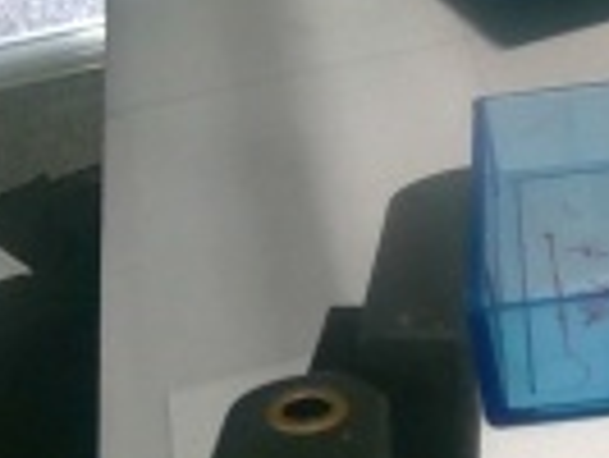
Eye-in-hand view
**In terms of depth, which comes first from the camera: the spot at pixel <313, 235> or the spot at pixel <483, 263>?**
spot at pixel <483, 263>

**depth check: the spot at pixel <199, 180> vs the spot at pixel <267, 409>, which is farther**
spot at pixel <199, 180>

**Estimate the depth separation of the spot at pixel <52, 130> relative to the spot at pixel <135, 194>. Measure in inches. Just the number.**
39.3

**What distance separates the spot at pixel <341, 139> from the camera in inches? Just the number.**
10.8

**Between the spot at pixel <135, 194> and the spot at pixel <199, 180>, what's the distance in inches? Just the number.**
0.7

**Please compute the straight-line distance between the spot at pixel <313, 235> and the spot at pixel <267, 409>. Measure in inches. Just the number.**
7.2

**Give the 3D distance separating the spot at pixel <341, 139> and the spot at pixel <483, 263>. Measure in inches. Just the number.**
7.4

